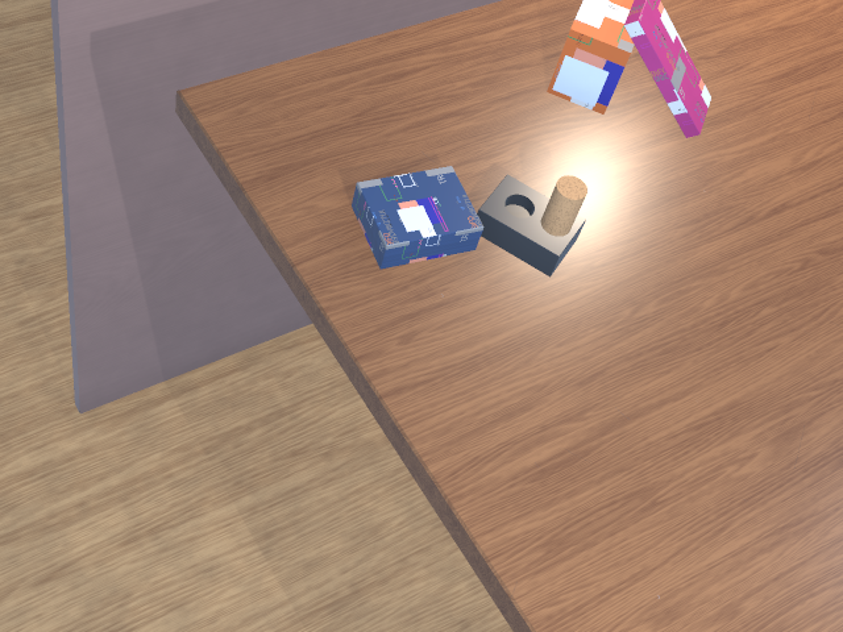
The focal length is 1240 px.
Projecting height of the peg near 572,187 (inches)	1.9
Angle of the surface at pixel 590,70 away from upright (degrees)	0
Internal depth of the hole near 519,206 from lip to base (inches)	0.5
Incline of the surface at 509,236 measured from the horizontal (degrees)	89
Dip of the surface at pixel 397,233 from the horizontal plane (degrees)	0
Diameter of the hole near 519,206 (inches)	1.0
